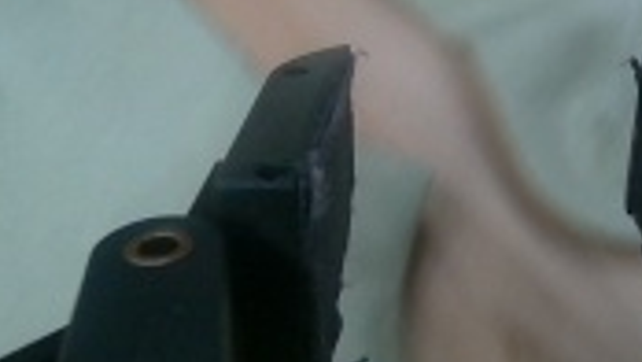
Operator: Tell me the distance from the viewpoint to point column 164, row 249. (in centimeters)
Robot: Point column 164, row 249 sits about 7.3 centimeters away.
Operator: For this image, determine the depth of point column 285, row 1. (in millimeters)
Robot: Approximately 181 millimeters.
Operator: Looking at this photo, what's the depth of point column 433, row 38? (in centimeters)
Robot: It's about 17.2 centimeters away.
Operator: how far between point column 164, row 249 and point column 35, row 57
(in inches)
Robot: About 5.1 inches.
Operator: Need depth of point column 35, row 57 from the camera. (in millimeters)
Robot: Close to 188 millimeters.
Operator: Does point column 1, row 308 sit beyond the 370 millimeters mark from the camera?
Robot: no
